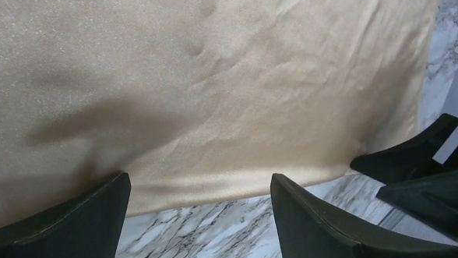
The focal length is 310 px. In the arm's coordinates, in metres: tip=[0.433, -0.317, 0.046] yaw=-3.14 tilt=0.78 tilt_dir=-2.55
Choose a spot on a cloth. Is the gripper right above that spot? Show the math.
Cloth: pixel (201, 73)
Where the gripper would land: (169, 159)
Error right in the picture ≈ 0.021 m
Error up in the picture ≈ 0.044 m
Picture right, in the arm's axes = (cos(yaw), sin(yaw)) = (cos(-3.14), sin(-3.14)) = (-1.000, -0.002)
Picture up, in the arm's axes = (-sin(yaw), cos(yaw)) = (0.002, -1.000)
Move = error right · picture right + error up · picture up = 0.021 · (-1.000, -0.002) + 0.044 · (0.002, -1.000) = (-0.021, -0.044) m
Goal = tip + move = (0.433, -0.317) + (-0.021, -0.044) = (0.412, -0.361) m
Length of the move = √((-0.021)² + (-0.044)²) = 0.049 m
Lined up (within 0.02 m)? 0.049 ≥ 0.02, so no
